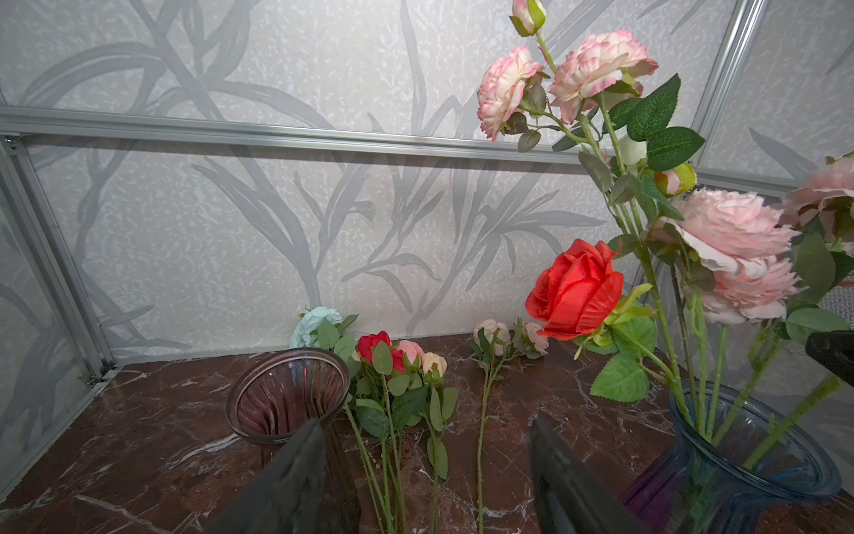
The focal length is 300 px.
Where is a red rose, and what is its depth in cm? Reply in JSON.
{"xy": [576, 293], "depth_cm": 21.3}
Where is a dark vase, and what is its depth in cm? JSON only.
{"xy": [695, 494], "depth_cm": 25.6}
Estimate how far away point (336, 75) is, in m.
0.49
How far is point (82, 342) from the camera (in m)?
0.53
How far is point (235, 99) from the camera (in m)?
0.47
